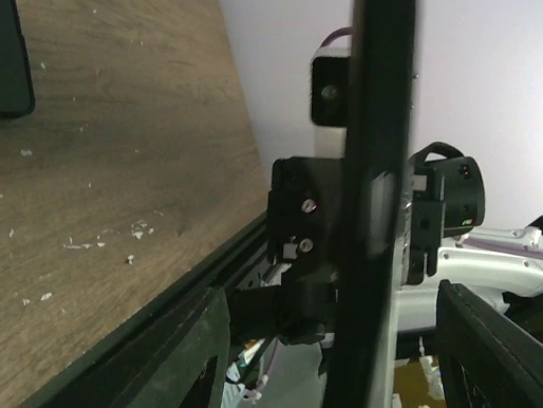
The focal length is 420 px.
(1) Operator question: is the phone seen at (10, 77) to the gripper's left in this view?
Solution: yes
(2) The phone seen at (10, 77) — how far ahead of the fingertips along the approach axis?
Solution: Something like 21.4 centimeters.
